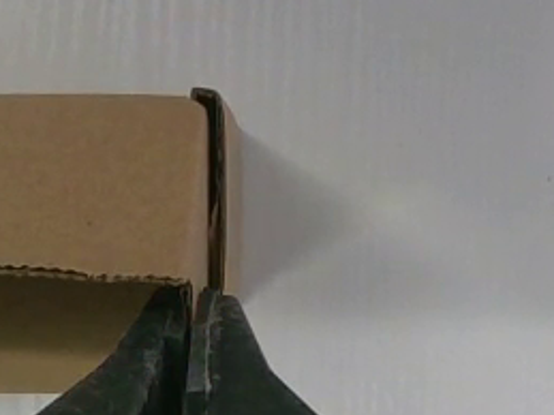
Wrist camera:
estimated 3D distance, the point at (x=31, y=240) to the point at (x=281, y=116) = 11.3 cm
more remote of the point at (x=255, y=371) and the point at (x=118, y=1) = the point at (x=118, y=1)
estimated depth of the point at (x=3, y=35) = 24.6 cm
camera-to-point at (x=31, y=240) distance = 14.6 cm
